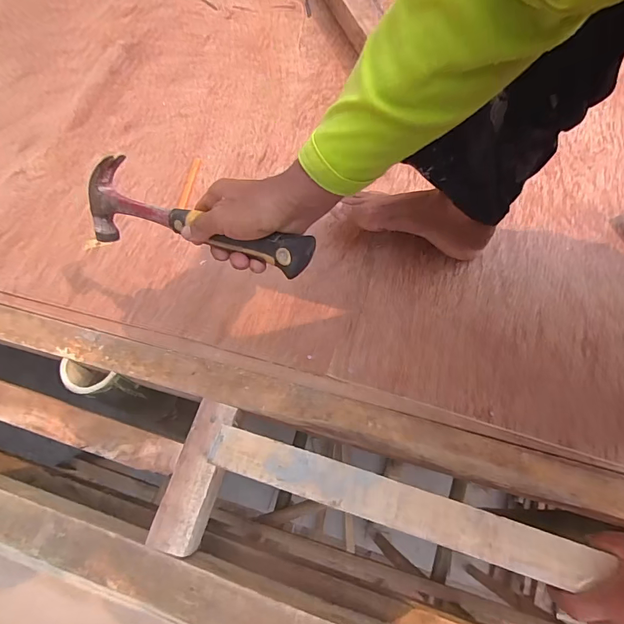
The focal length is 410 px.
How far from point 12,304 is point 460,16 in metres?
0.654

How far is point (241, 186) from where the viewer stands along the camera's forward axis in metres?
0.364

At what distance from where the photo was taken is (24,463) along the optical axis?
718 millimetres

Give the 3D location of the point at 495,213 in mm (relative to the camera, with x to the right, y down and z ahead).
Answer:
(223, -120, 497)

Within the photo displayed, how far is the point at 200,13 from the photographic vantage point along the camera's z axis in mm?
835

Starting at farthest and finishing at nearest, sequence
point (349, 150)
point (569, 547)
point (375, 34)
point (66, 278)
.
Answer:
point (66, 278) > point (569, 547) > point (349, 150) > point (375, 34)

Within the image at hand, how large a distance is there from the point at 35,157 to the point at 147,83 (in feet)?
0.777

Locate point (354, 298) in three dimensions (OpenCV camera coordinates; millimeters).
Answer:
(59, -19, 562)

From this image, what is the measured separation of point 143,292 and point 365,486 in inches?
15.56

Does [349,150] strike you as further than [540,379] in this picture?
No

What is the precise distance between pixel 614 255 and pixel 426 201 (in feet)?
0.949

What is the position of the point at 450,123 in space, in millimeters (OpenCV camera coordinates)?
(101, -138, 298)

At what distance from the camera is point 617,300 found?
0.547 m

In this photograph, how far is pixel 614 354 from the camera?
0.513 m

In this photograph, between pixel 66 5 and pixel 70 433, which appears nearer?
pixel 70 433

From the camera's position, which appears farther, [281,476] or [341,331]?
[341,331]

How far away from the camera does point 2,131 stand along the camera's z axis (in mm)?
714

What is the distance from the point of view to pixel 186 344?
55.6 centimetres

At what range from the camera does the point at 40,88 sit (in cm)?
76.3

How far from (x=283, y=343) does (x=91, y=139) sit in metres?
0.502

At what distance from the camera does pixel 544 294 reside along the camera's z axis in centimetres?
55.4

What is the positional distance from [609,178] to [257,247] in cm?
58.1

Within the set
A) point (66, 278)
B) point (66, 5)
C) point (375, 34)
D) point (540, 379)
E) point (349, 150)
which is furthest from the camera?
point (66, 5)
